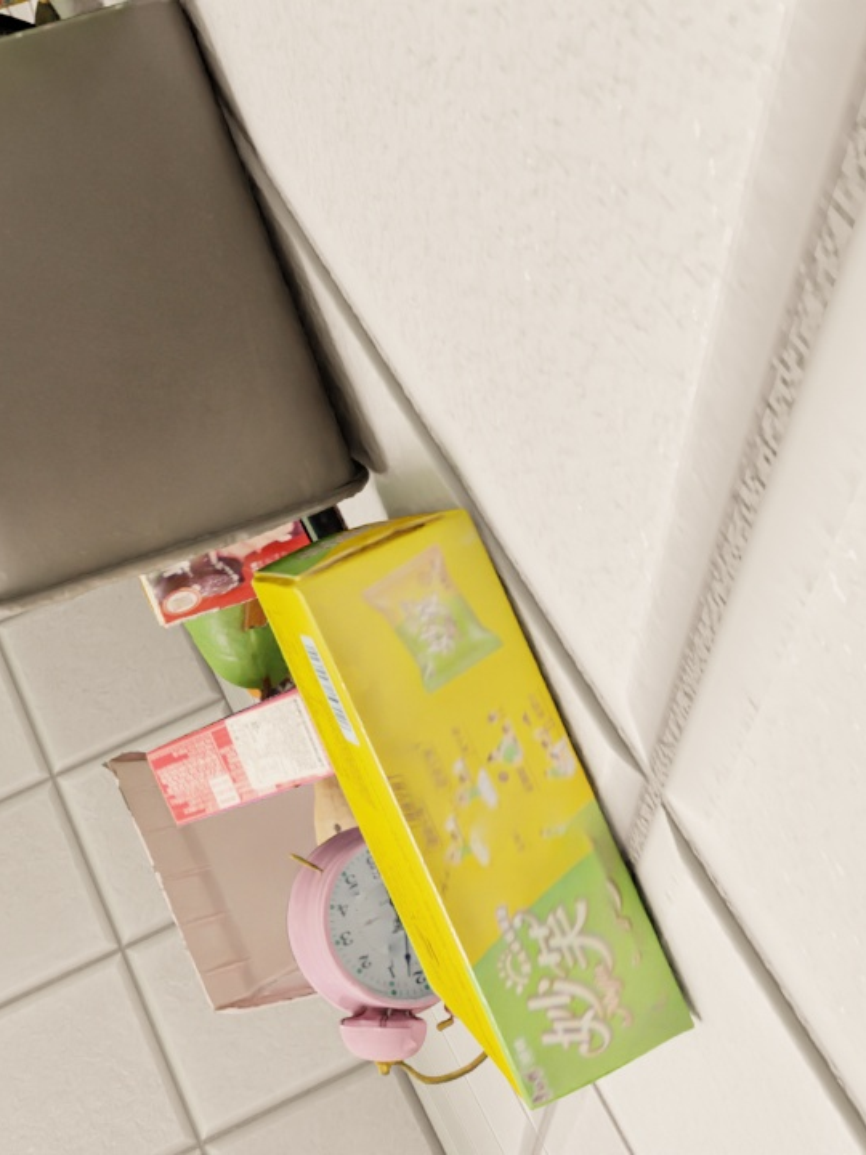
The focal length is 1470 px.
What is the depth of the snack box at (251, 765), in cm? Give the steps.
Opposite edges: (162, 794), (317, 731)
Physical span ≈ 10.4 cm
Apparent span = √((317 − 162)² + (794 − 731)²) = 167 px
Depth = focal length × physical span ÷ apparent span = 1470 × 10.4 ÷ 167 = 91.5 cm
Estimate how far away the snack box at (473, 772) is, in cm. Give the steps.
Opposite edges: (352, 530), (597, 1079)
Physical span ≈ 23.9 cm
Apparent span = √((597 − 352)² + (1079 − 530)²) = 601 px
Depth = focal length × physical span ÷ apparent span = 1470 × 23.9 ÷ 601 = 58.5 cm
